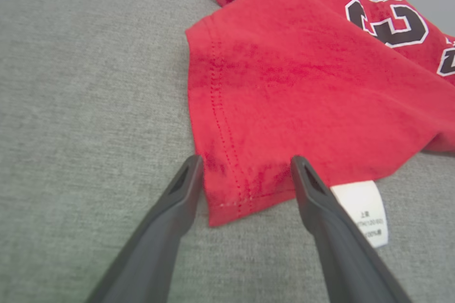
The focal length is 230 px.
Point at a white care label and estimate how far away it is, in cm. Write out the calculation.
Position in the image: (358, 196)
Opposite edges: (350, 183), (388, 241)
Apparent size = sqrt((388 - 350)**2 + (241 - 183)**2) = 69 px
Physical size ~ 3.2 cm
Distance = focal length * physical size / apparent size = 230 * 3.2 / 69 = 10.7 cm
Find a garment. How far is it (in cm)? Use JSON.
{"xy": [333, 80], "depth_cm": 15.8}
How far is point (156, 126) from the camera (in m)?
0.11
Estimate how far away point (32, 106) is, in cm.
10.3
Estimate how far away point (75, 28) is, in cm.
13.5
